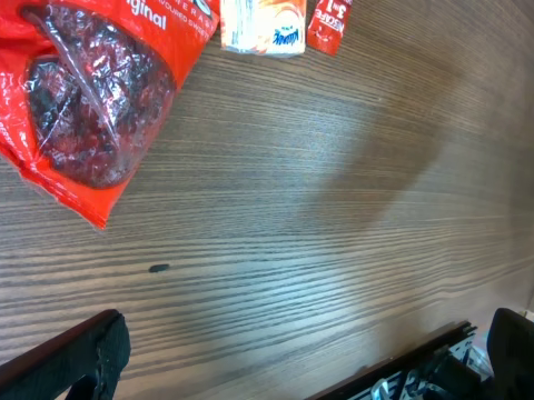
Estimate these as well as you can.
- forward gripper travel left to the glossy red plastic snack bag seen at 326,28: 8.6 in.
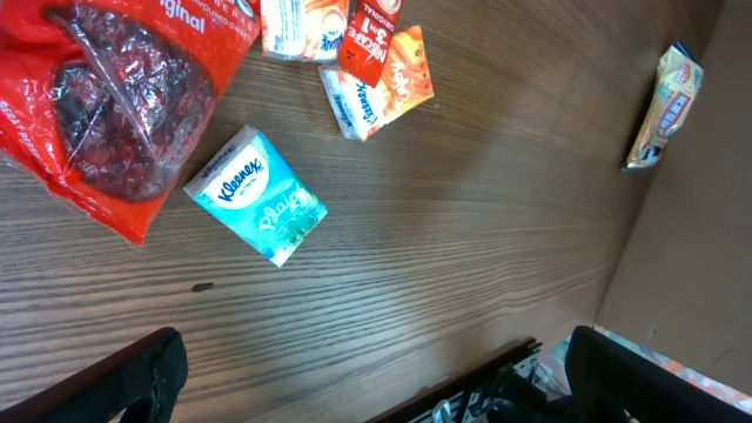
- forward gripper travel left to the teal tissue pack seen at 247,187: 4.8 in.
